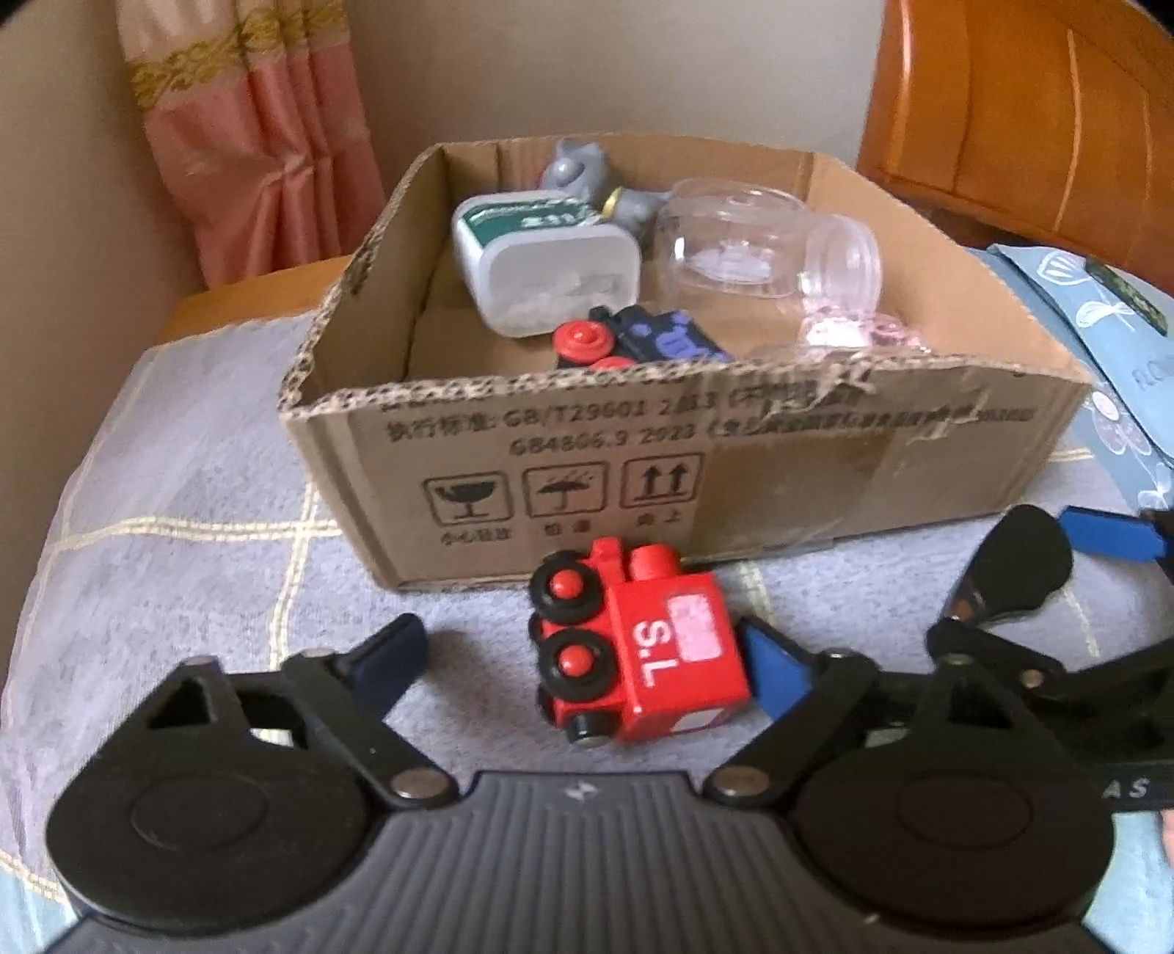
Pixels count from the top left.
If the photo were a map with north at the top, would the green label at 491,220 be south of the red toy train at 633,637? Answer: no
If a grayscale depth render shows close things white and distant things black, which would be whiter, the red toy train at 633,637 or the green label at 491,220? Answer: the red toy train
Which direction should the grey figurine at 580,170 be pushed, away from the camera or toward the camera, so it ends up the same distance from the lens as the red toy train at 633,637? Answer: toward the camera
